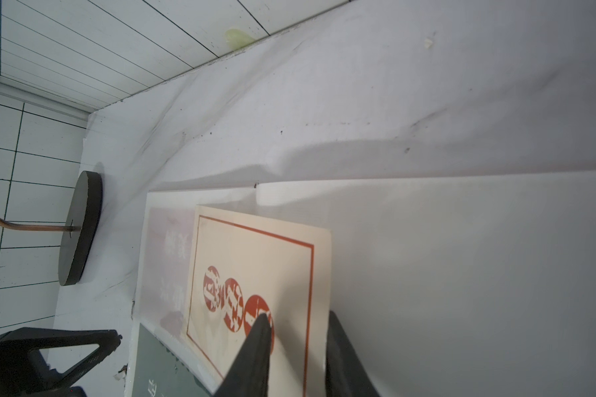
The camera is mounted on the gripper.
how far till the fingertips are even with the cream card
In centimetres, please. about 3.9 cm
Where is the cream card left-right relative to the gripper fingers, and how far, in centimetres? left: 3.7 cm
